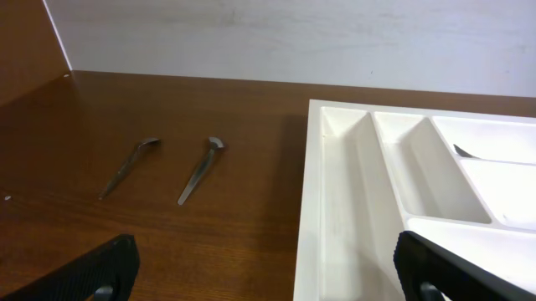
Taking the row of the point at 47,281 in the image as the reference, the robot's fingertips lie above it.
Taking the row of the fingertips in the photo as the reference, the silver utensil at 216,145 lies above it.
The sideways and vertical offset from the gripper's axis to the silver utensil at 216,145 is 8 centimeters to the left and 10 centimeters down.
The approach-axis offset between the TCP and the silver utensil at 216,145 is 30 centimeters.
